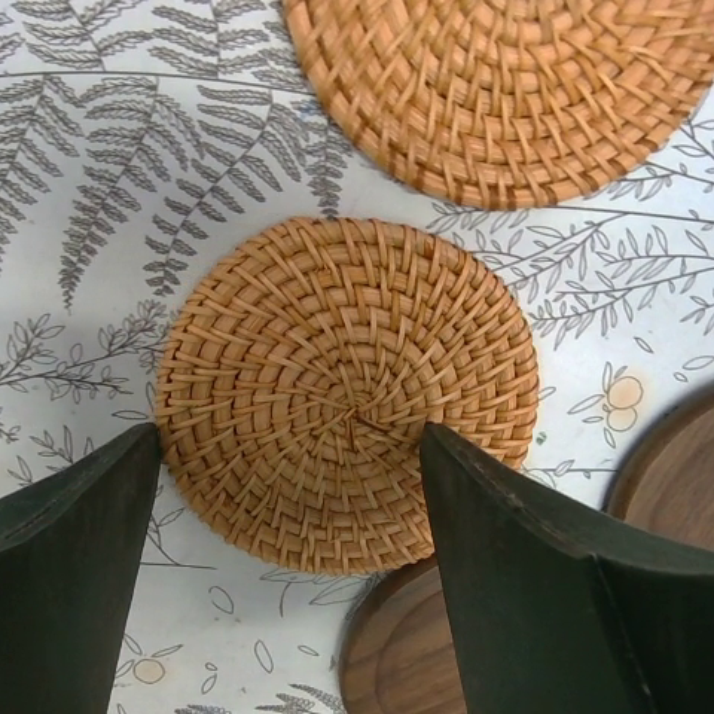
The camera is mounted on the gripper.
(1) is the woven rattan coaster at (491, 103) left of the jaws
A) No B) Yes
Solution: A
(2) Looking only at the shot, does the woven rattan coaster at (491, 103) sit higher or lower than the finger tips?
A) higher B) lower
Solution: A
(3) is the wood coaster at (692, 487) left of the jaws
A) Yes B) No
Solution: B
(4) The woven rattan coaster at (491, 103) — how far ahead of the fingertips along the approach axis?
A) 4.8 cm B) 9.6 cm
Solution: A
